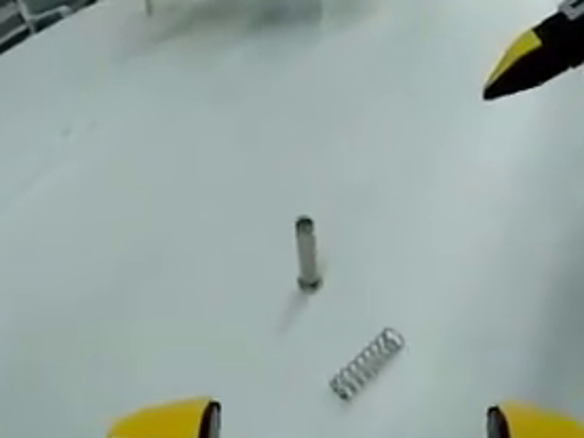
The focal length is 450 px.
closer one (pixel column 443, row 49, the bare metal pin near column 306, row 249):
the bare metal pin near column 306, row 249
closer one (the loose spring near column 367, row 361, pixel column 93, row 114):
the loose spring near column 367, row 361
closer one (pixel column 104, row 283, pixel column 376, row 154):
pixel column 104, row 283
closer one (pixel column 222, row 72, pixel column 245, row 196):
pixel column 245, row 196
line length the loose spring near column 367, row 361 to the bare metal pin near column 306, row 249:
0.080 m
